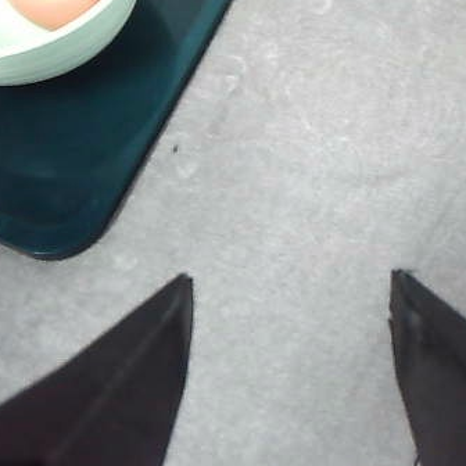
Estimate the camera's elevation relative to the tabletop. 27.7 centimetres
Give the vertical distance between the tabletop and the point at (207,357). 0.0 centimetres
